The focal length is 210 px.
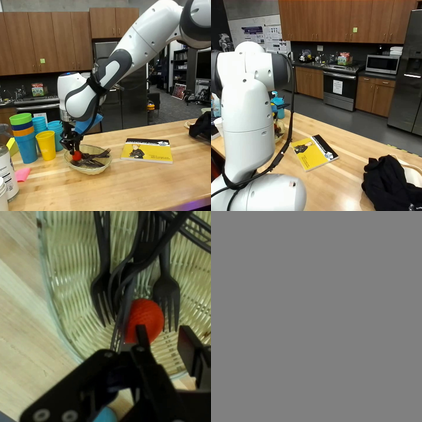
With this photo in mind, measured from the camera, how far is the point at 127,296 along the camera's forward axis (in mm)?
175

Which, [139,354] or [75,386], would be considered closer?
[75,386]

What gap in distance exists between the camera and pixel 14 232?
21.4cm

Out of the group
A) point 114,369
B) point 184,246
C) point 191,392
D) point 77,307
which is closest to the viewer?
point 191,392

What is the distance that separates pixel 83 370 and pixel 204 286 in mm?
137

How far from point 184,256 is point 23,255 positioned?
0.16 meters

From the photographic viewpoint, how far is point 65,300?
0.19 meters

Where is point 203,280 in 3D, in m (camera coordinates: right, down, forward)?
(0.087, -0.032, 0.184)

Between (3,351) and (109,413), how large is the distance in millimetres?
168

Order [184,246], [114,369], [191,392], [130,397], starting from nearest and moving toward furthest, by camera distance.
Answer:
[191,392]
[114,369]
[184,246]
[130,397]

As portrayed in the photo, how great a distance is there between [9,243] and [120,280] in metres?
0.12

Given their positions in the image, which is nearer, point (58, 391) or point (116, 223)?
point (58, 391)

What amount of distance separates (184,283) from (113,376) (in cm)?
12.7

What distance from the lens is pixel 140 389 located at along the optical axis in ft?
0.32

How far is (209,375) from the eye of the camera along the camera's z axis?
10.3 centimetres

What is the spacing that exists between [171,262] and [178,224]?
7.5 centimetres

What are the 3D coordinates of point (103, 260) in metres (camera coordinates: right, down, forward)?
(-0.002, -0.045, 0.175)

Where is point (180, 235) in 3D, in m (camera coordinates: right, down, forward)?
(0.064, -0.069, 0.178)

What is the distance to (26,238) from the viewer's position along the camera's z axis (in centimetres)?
21.4

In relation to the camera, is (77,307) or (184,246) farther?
(77,307)

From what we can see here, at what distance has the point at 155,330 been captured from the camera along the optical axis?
17.9cm

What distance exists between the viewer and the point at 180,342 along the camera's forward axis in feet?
0.53

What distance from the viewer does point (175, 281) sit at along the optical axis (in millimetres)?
193
